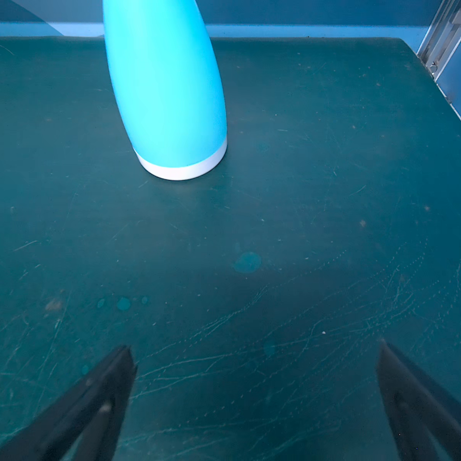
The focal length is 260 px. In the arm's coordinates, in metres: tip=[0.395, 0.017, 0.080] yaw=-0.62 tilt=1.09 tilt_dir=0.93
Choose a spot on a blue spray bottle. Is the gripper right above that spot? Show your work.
Blue spray bottle: pixel (164, 72)
Spot straight below the gripper: (246, 389)
Offset right in the image ≈ -0.056 m
Offset up in the image ≈ 0.154 m
Image right, in the arm's axes = (cos(yaw), sin(yaw)) = (cos(-0.62), sin(-0.62)) = (0.814, -0.581)
Image up, in the arm's axes = (-sin(yaw), cos(yaw)) = (0.581, 0.814)
Move = offset right × image right + offset up × image up = -0.056 × (0.814, -0.581) + 0.154 × (0.581, 0.814) = (0.044, 0.158) m
New position = tip + move = (0.395, 0.017) + (0.044, 0.158) = (0.439, 0.175) m
Distance to move = √(0.044² + 0.158²) = 0.164 m
Lined up (within 0.02 m)? 0.164 ≥ 0.02, so no
